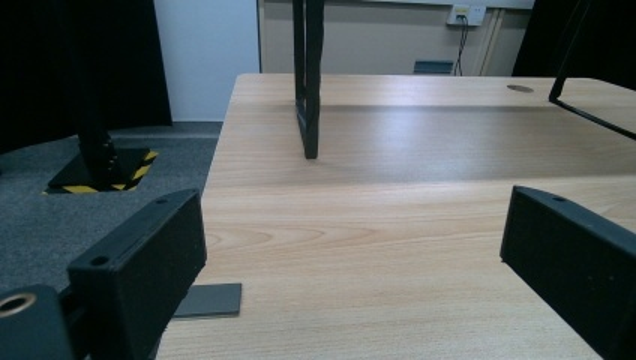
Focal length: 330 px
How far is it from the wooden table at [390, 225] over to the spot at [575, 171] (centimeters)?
25.2

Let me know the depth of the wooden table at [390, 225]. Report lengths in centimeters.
26.2

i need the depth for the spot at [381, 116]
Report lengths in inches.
19.0

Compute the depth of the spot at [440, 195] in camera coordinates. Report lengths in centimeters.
30.4

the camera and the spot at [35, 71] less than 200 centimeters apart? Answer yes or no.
yes

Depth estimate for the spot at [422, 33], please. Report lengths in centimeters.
170.6

